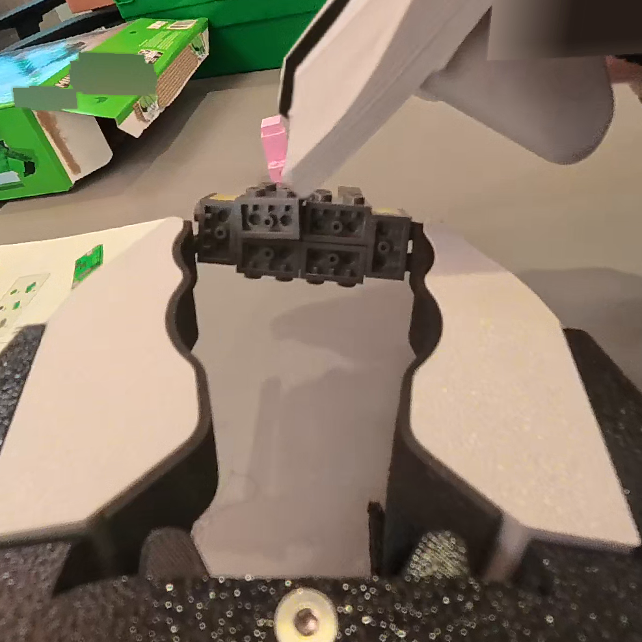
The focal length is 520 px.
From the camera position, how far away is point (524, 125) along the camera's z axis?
0.330 ft

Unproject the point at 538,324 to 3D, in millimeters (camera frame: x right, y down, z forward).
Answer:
(38, 0, 95)

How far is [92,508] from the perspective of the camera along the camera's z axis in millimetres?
65

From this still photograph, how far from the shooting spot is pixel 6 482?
6.7 centimetres

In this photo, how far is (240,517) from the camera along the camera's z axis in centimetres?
18.4

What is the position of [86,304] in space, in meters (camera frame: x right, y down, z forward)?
(-0.043, -0.004, 0.094)

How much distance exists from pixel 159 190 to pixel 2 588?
0.351 metres

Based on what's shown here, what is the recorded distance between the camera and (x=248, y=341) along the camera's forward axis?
0.242 metres

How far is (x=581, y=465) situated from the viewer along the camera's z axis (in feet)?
0.240

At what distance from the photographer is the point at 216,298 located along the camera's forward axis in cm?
27.0

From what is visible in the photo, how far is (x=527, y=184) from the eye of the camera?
11.14 inches

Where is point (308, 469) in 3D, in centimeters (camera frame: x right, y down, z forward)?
(-0.5, 5.0, 19.1)

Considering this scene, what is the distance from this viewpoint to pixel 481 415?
7.9cm
